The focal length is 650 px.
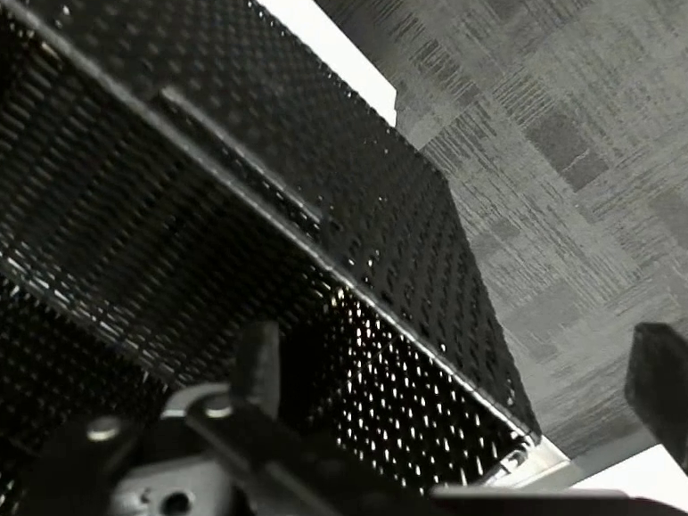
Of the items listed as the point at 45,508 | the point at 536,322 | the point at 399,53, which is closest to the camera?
the point at 45,508

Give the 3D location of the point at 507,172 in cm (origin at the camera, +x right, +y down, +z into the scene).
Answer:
(36.6, -19.1, 148.2)

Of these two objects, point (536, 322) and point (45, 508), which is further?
point (536, 322)

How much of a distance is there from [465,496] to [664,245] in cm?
161.6

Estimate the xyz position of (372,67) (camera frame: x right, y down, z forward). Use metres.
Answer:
(0.056, -0.371, 1.287)

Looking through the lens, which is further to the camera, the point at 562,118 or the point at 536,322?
the point at 536,322

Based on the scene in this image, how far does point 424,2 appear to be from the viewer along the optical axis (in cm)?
131.9

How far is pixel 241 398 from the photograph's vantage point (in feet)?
0.389

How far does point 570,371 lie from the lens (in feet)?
5.668

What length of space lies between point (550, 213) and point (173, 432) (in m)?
1.502

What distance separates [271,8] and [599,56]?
70.2 cm

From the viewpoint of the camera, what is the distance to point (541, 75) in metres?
1.372

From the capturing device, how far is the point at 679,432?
138 millimetres

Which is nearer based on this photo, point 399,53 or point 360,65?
point 360,65

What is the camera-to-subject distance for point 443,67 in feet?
4.528

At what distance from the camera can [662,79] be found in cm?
135.4

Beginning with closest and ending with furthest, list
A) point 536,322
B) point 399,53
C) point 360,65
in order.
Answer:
point 360,65
point 399,53
point 536,322

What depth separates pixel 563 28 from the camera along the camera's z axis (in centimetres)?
132.2

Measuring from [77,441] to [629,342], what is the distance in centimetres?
175.9

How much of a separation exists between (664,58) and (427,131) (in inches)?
19.13

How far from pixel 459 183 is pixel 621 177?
35.3cm

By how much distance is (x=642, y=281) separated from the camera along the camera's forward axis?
1587 mm

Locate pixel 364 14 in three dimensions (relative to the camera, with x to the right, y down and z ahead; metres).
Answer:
(0.040, -0.491, 1.340)
